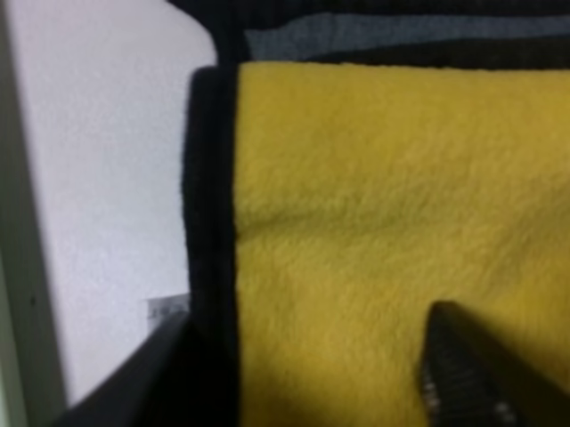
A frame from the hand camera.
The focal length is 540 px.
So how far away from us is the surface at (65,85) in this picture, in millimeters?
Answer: 156
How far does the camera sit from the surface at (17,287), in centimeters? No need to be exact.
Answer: 15
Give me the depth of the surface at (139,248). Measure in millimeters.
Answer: 150
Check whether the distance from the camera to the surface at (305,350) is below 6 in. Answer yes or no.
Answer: yes
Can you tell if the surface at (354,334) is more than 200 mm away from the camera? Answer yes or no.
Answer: no
